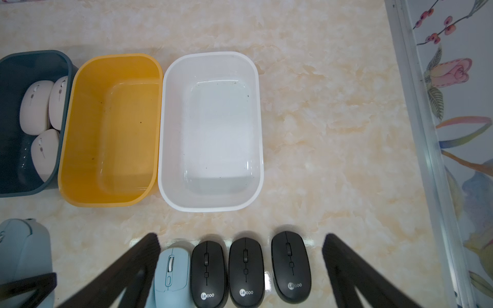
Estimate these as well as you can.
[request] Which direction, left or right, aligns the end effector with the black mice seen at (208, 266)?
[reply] Confirmed: left.
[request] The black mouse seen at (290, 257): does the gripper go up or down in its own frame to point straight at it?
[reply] Move down.
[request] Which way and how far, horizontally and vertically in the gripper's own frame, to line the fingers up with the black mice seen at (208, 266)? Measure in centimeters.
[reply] Move the gripper 5.4 centimeters left and 19.4 centimeters down.
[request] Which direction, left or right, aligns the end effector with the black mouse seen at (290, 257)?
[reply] Confirmed: right.
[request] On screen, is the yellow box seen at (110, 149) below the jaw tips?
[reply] No.
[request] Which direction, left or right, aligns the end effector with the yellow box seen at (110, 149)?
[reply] Confirmed: left.
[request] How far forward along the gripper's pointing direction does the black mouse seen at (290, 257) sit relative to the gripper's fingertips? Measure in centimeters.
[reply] Close to 10.9 centimeters.
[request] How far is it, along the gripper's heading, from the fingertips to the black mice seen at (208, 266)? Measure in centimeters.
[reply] 10.4 centimeters forward.
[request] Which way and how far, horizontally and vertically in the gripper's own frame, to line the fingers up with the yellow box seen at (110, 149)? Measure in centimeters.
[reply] The sideways and vertical offset from the gripper's axis to the yellow box seen at (110, 149) is 26.3 centimeters left and 6.8 centimeters down.
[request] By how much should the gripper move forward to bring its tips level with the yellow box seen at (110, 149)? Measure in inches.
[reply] Still 9.5 inches.
